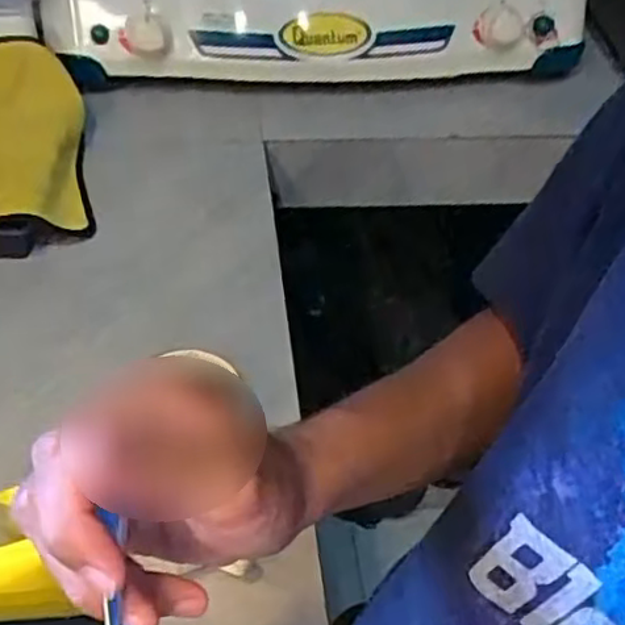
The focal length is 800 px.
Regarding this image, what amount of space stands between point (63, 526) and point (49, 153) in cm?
77.3

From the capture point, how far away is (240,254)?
2.945 ft

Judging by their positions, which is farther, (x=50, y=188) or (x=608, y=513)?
(x=50, y=188)

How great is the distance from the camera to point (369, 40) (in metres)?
1.081

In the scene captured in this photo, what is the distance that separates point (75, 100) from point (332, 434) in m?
0.695

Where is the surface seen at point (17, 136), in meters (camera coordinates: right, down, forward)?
(-0.318, -0.186, 0.885)

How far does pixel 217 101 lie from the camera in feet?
3.505

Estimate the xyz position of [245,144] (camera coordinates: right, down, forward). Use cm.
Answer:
(-8.5, -20.7, 103.9)

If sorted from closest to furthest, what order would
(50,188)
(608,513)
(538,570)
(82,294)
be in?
(608,513) < (538,570) < (82,294) < (50,188)

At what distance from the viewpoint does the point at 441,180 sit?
1126 mm

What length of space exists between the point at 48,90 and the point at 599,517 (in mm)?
799

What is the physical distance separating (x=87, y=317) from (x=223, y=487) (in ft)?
1.964

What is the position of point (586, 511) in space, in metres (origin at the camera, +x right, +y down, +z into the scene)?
(0.094, 0.068, 0.270)

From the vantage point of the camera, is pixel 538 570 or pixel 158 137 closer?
pixel 538 570

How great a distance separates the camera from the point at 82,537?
8.34 inches

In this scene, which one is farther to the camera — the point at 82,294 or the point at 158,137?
the point at 158,137

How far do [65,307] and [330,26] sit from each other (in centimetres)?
51.4

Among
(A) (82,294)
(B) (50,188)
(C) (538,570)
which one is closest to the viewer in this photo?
(C) (538,570)

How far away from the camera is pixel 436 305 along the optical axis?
1262mm

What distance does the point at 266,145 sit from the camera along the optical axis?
1.047 m

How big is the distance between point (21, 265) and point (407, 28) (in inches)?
22.90

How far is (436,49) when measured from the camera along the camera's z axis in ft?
3.617

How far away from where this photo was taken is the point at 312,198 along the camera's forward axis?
107.8cm
